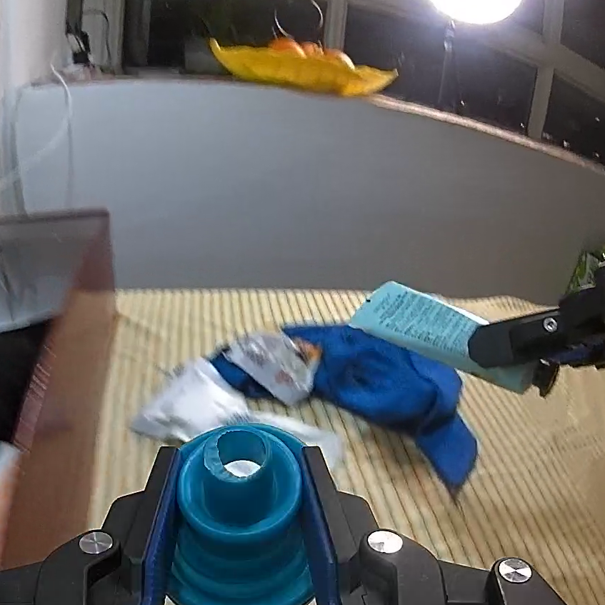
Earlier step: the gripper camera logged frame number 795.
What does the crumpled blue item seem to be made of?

It seems to be made of fabric.

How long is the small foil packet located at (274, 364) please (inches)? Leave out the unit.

2.6

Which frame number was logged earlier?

Frame 795

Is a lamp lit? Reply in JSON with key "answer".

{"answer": "yes"}

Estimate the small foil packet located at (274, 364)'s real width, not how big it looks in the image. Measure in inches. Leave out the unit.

1.7

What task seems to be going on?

Two grippers seem to be picking up and sorting assorted items from a striped surface.

